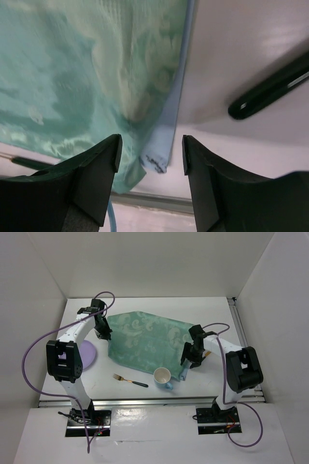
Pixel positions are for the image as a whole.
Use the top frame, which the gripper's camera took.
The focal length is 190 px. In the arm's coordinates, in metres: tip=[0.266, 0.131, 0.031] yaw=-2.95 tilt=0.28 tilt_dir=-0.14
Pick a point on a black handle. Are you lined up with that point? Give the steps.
Black handle: pixel (270, 91)
Spot straight below the gripper: (156, 126)
Error right in the picture ≈ 0.070 m
Error up in the picture ≈ 0.051 m
Picture right, in the arm's axes = (cos(yaw), sin(yaw)) = (cos(-2.95), sin(-2.95)) = (-0.982, -0.190)
Picture up, in the arm's axes = (-sin(yaw), cos(yaw)) = (0.190, -0.982)
Move = error right * picture right + error up * picture up = 0.070 * (-0.982, -0.190) + 0.051 * (0.190, -0.982) = (-0.059, -0.063) m
Goal = tip + move = (0.266, 0.131) + (-0.059, -0.063) = (0.207, 0.068) m
Length of the move = sqrt((-0.059)^2 + (-0.063)^2) = 0.086 m
Lined up (within 0.02 m)? 0.086 >= 0.02, so no
